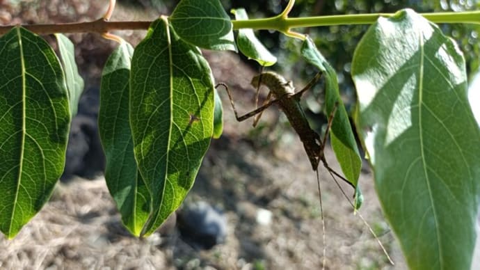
Before the grasp: does the small rock at 202,225 fit within a 3 centimeters grip aperture? Write 1 for yes and 0 for no.
=> 0
